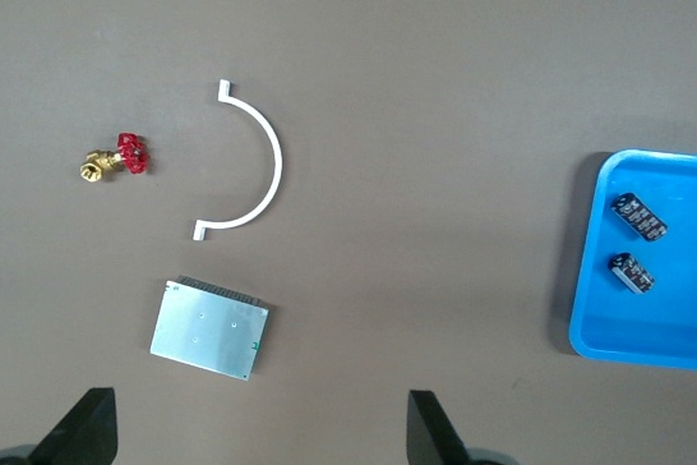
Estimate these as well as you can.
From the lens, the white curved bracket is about 608 mm away.
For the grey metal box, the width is 132 mm.
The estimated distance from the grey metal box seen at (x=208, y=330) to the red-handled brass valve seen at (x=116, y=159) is 237 mm.
